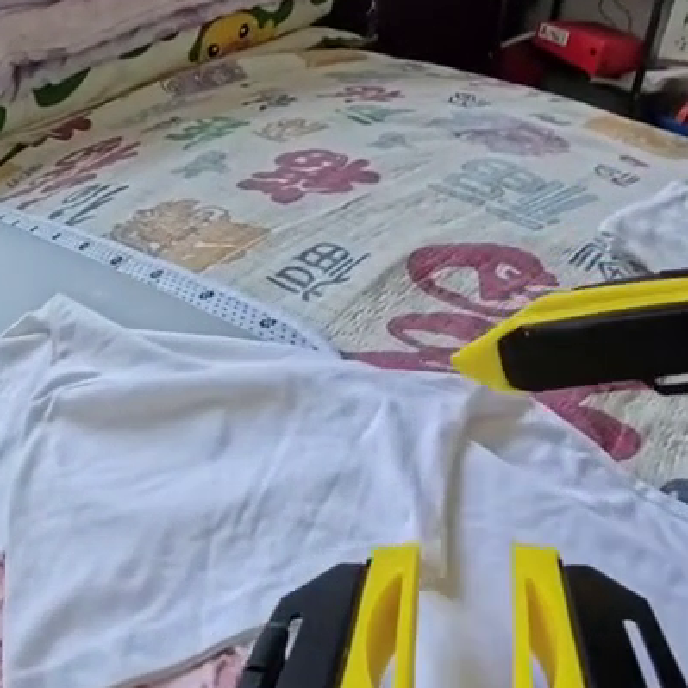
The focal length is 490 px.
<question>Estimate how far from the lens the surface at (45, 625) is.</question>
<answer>19.5 centimeters</answer>
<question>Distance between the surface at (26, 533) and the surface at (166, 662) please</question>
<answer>12.5 centimeters</answer>
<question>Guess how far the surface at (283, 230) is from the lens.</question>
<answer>48.6 centimeters</answer>
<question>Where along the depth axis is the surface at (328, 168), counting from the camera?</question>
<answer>59.8 centimeters</answer>
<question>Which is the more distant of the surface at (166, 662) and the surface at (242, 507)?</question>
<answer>the surface at (242, 507)</answer>
